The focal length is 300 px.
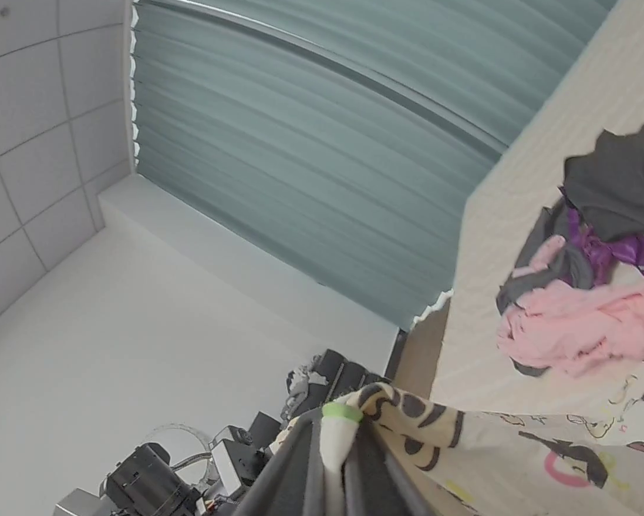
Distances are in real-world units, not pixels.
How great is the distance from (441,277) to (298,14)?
5.938 feet

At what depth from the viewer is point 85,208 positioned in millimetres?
2249

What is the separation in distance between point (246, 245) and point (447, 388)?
207.2cm

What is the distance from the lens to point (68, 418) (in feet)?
5.139

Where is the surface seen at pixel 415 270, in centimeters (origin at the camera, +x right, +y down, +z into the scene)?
(64.8, 8.4, 205.5)

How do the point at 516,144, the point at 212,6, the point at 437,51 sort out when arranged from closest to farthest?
the point at 516,144
the point at 437,51
the point at 212,6

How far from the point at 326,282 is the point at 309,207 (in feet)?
2.233

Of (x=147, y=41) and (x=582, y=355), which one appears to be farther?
(x=147, y=41)

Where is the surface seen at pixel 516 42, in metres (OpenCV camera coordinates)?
(0.839, -0.932, 0.994)

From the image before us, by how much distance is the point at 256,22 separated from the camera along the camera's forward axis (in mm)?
1368

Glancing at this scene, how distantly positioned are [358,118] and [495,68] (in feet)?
2.383

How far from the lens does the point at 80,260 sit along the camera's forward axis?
7.525ft

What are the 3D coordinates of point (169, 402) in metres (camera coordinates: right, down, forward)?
(-1.086, 1.023, 1.902)

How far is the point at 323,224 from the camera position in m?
2.116

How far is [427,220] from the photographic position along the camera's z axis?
1775 millimetres

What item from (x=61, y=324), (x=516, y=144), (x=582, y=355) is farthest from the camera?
(x=61, y=324)

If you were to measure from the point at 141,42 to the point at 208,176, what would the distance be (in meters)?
1.140

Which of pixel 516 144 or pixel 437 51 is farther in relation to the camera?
pixel 437 51

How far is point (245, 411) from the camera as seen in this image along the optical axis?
6.706 feet

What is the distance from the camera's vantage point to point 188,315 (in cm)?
233.5

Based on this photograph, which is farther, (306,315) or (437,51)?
(306,315)

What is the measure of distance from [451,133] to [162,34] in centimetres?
193.7

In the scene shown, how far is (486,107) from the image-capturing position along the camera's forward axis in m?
1.224
